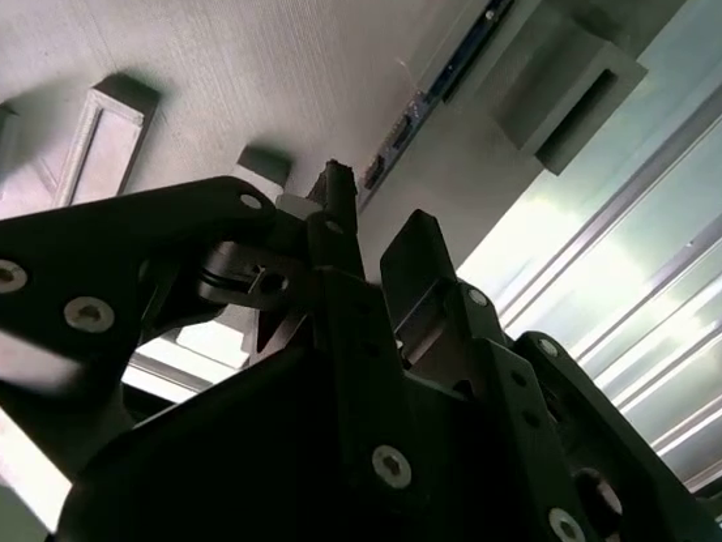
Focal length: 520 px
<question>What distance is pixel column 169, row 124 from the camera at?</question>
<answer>16.2 cm</answer>
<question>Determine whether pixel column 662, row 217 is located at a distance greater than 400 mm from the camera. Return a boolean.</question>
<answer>false</answer>
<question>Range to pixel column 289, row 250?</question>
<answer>11.1 cm</answer>
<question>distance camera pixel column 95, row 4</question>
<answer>14.1 cm</answer>
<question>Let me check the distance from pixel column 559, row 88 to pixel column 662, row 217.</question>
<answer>8.4 cm</answer>
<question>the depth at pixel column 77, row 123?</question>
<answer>16.1 cm</answer>
